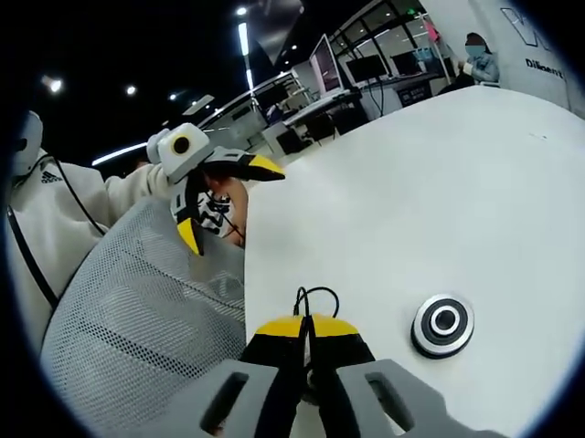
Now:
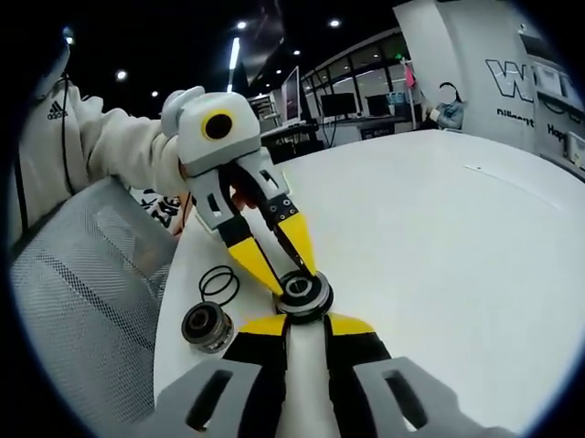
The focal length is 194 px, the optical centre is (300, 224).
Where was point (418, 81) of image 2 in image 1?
[441, 34]
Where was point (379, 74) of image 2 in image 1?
[397, 32]
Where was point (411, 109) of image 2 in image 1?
[442, 64]
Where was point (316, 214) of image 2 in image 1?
[416, 207]
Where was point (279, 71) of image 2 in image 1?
[294, 46]
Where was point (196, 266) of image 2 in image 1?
[280, 290]
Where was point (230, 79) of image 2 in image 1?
[247, 65]
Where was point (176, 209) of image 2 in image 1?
[227, 205]
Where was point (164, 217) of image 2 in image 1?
[216, 216]
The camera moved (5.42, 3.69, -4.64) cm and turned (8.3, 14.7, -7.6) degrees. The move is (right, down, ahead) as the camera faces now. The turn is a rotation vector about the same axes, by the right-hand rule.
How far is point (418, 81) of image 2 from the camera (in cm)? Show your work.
In image 1: (441, 34)
Lens distortion: too large to triangulate
Estimated depth ≈ 156.3 cm
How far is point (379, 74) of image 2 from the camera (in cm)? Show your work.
In image 1: (397, 32)
Lens distortion: too large to triangulate
Estimated depth ≈ 262.7 cm
